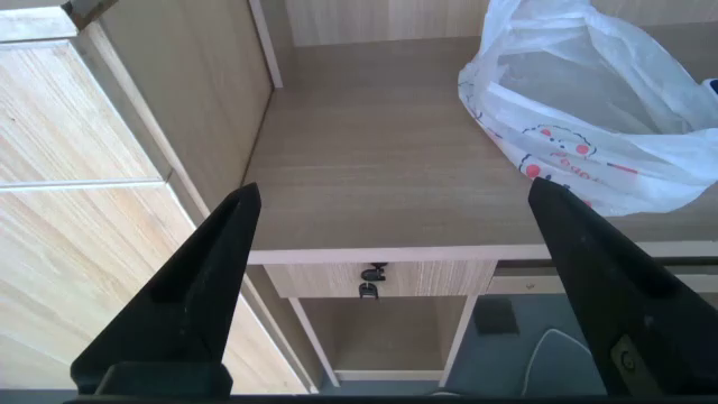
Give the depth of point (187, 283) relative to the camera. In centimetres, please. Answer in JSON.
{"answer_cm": 8.9}
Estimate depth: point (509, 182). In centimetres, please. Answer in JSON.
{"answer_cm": 45.0}
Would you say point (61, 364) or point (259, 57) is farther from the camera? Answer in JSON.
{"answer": "point (61, 364)"}
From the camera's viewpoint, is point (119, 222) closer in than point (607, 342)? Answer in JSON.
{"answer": false}
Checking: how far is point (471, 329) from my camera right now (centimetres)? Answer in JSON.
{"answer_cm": 102.0}
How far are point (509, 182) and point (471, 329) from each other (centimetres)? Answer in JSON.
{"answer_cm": 68.5}
